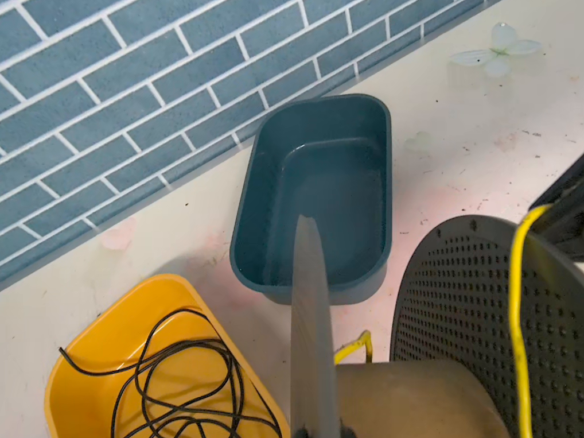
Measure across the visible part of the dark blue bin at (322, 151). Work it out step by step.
True span ≈ 17.3 cm
Edges: (241, 199), (391, 199)
Span in pixels = 391 − 241 = 150 px
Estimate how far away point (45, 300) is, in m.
0.512
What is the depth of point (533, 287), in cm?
10.7
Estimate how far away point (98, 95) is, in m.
0.468
